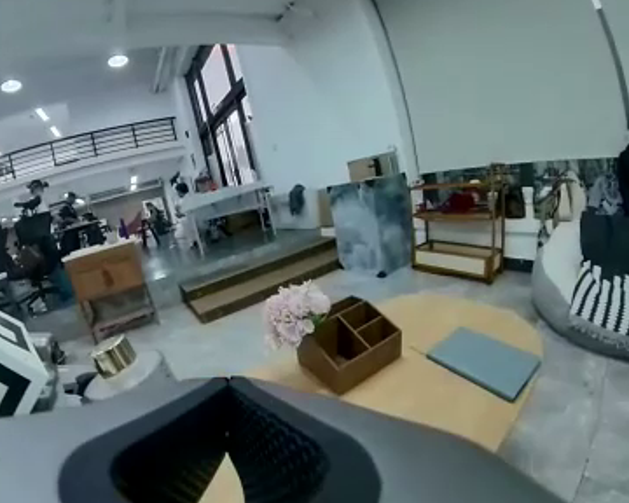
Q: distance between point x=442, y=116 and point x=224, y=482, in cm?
251.5

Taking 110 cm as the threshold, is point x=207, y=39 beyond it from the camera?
yes

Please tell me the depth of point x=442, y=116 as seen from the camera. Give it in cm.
202.4

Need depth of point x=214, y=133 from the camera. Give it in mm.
4753

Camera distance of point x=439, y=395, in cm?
48.0

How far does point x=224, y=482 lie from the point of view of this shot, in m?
0.328

